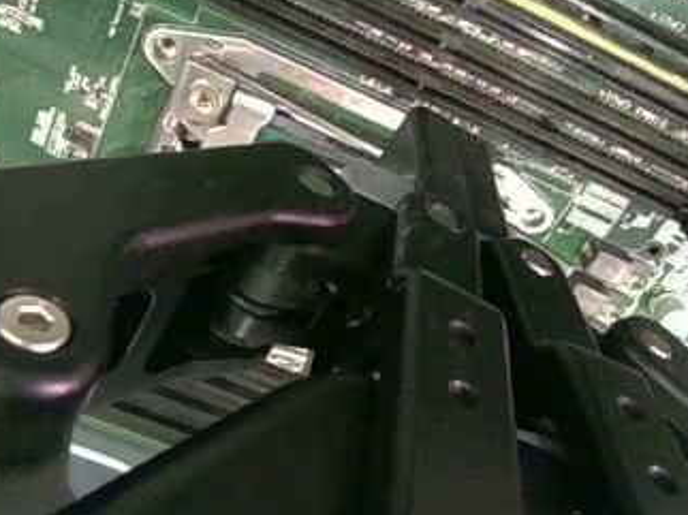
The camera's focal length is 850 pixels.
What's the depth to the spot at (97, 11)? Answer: 18.5 centimeters.
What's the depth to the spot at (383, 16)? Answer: 17.8 centimeters.
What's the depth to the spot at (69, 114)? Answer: 19.9 centimeters.
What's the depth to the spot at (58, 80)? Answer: 19.5 centimeters.
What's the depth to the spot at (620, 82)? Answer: 18.3 centimeters.
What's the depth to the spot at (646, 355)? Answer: 11.8 centimeters.
